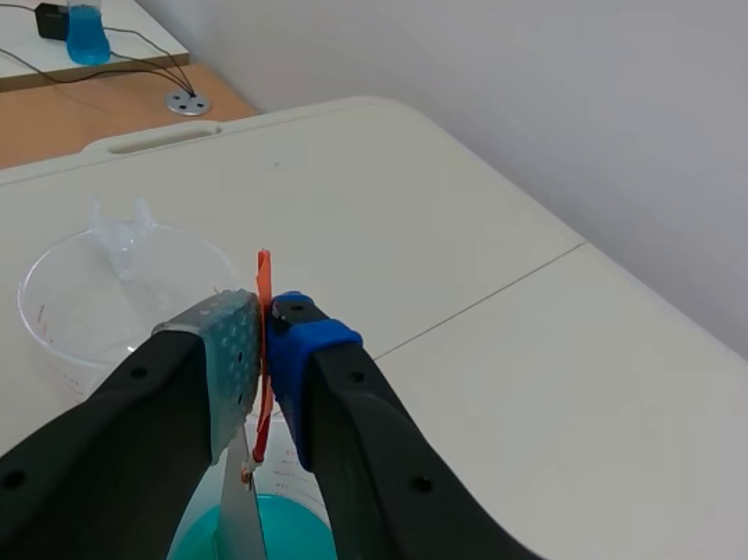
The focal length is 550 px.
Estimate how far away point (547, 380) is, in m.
0.376
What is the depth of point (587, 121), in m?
0.527
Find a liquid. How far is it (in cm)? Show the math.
Location: (88, 40)
Edges: (68, 35), (104, 35)
Span in pixels = 104 - 68 = 36 px
Real span: about 5.8 cm
Depth = focal length * real span / span in pixels = 550 * 5.8 / 36 = 88.6 cm
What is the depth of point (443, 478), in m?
0.067
